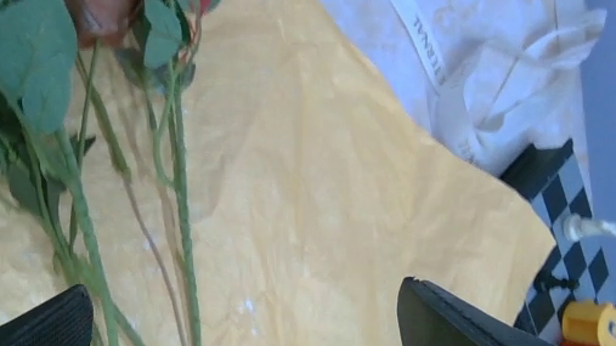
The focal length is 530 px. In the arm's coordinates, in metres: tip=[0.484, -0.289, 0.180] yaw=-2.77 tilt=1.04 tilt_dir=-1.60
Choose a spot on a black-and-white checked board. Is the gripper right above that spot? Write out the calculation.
Black-and-white checked board: pixel (541, 176)
Spot straight below the gripper: (92, 274)
Error right in the image ≈ 0.387 m
Error up in the image ≈ 0.080 m
Image right, in the arm's axes = (cos(yaw), sin(yaw)) = (cos(-2.77), sin(-2.77)) = (-0.932, -0.363)
Image up, in the arm's axes = (-sin(yaw), cos(yaw)) = (0.363, -0.932)
Move = error right × image right + error up × image up = 0.387 × (-0.932, -0.363) + 0.080 × (0.363, -0.932) = (-0.332, -0.215) m
Target = tip + move = (0.484, -0.289) + (-0.332, -0.215) = (0.152, -0.504) m
Distance to move = √((-0.332)² + (-0.215)²) = 0.396 m
Lined up (within 0.02 m)? 0.396 ≥ 0.02, so no
